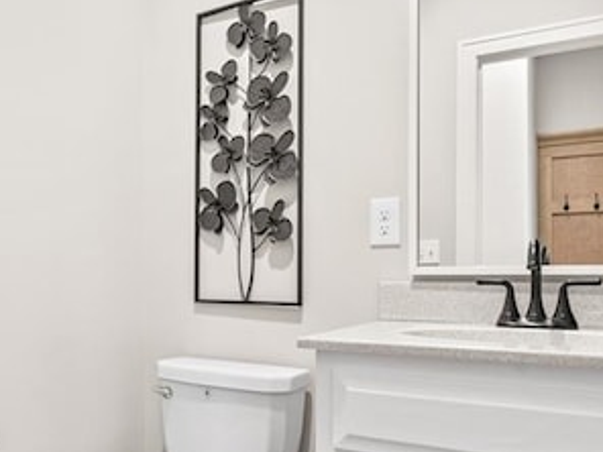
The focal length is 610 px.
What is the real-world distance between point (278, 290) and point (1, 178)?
80cm

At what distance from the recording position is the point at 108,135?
1.82 metres

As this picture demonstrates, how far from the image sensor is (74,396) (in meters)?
1.60

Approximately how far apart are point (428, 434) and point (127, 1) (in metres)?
1.60

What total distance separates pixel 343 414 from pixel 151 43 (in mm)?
1440

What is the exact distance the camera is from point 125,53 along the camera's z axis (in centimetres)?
192

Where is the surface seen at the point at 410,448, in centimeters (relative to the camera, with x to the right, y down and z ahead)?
(18, 38, 103)

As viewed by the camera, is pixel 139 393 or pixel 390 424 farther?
pixel 139 393

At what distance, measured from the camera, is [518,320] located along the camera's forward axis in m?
1.44

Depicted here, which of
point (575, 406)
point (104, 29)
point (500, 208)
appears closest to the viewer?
point (575, 406)

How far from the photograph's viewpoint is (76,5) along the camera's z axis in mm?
1729

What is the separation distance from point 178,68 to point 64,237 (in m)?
0.68

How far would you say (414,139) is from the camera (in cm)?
161

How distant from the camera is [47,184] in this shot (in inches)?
61.9

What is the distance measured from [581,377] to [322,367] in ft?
1.30

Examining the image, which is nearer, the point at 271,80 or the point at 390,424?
the point at 390,424

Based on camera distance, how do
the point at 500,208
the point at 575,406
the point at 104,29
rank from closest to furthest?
1. the point at 575,406
2. the point at 500,208
3. the point at 104,29

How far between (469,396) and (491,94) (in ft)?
2.77

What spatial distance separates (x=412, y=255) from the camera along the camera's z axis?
62.2 inches

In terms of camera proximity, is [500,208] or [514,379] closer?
[514,379]

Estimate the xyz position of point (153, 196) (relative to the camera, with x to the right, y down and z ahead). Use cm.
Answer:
(-48, -9, 194)

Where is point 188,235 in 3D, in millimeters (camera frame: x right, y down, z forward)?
(-359, 31, 1873)

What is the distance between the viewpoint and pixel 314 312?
5.56 feet
